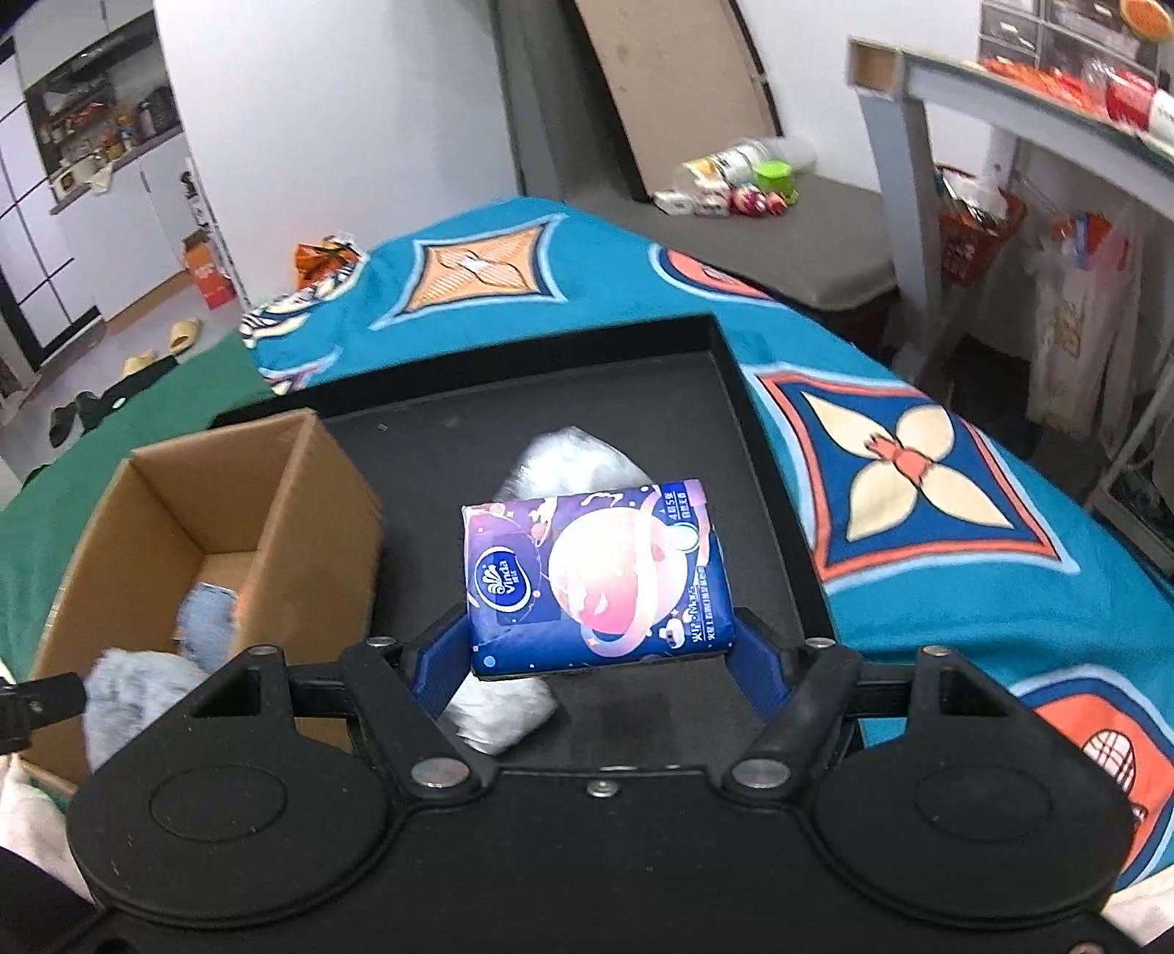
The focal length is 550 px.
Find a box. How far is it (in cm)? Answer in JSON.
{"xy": [266, 534], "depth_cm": 19.1}
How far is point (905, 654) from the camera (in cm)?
22.4
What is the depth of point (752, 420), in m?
0.303
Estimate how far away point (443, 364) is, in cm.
36.8
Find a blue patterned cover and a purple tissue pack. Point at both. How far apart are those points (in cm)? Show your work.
Blue patterned cover: pixel (935, 538), depth ≈ 26.5 cm
Purple tissue pack: pixel (580, 581), depth ≈ 12.7 cm
Difference in the image plane ≈ 19.3 cm
Depth difference = 26.5 − 12.7 = 13.8 cm
Distance = √(difference in the image plane² + depth difference²) = √(19.3² + 13.8²) = 23.7 cm
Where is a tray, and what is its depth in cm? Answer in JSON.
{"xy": [438, 432], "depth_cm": 35.9}
